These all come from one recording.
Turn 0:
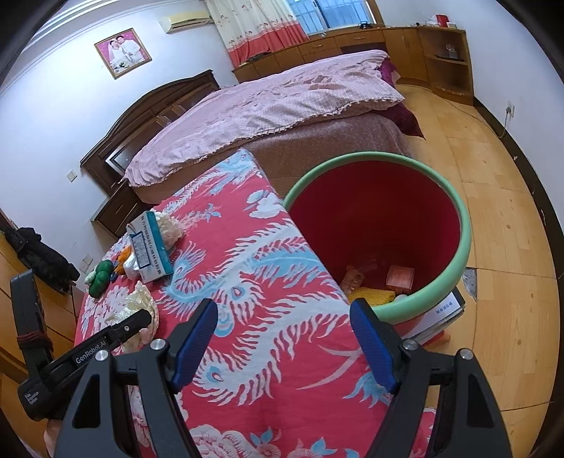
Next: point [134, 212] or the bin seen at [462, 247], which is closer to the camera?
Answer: bin seen at [462, 247]
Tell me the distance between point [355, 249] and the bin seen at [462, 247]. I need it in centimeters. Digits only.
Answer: 26.7
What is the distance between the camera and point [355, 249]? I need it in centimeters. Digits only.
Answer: 41.2
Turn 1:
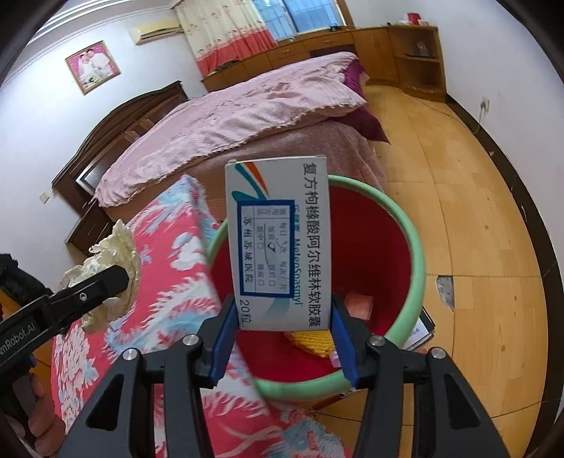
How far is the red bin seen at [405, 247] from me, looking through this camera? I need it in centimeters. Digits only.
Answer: 17.9
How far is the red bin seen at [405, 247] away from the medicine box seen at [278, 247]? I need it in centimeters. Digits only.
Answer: 13.9
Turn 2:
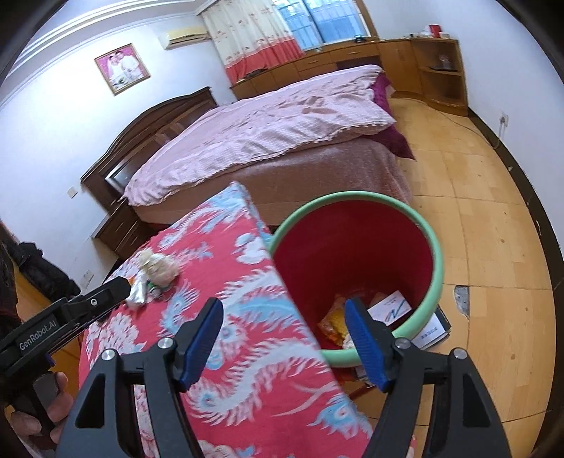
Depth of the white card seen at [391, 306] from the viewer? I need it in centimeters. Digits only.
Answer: 35.4
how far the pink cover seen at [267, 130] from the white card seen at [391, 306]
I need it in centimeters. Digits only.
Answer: 75.5
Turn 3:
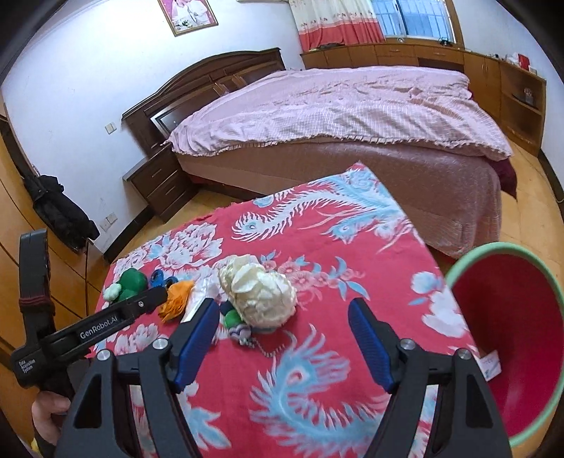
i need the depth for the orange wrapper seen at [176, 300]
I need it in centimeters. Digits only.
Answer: 21.1
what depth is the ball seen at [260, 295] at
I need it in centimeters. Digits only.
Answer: 15.9
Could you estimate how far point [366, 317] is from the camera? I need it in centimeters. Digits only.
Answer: 9.5
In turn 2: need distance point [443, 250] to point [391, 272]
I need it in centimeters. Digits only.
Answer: 54.7
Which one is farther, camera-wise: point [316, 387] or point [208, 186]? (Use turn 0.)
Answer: point [208, 186]
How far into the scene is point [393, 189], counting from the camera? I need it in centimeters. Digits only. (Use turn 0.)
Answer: 29.2
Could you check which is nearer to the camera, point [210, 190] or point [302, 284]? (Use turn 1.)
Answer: point [302, 284]
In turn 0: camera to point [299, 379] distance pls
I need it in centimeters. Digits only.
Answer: 12.9
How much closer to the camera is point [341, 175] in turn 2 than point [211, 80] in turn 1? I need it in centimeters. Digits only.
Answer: 182.1
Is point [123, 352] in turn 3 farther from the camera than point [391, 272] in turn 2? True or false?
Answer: false
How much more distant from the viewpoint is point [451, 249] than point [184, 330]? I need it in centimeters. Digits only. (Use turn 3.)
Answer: 44.6
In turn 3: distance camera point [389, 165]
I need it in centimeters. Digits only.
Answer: 53.2
